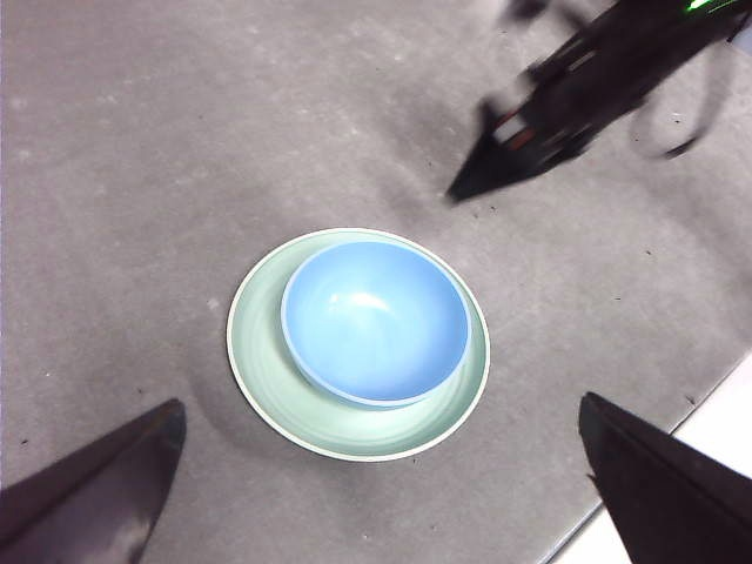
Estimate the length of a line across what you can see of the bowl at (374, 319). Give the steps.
True size ≈ 13.9 cm
Edges: (282, 324), (469, 324)
Apparent size = 469 - 282 = 187 px
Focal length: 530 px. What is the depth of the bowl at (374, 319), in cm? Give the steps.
Distance from the camera = focal length × true size / apparent size = 530 × 13.9 / 187 = 39.4 cm
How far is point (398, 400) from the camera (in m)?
0.35
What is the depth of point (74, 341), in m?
0.39
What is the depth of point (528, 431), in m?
0.41
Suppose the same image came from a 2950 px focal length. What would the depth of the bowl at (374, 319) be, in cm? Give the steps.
Distance from the camera = focal length × true size / apparent size = 2950 × 13.9 / 187 = 219.3 cm
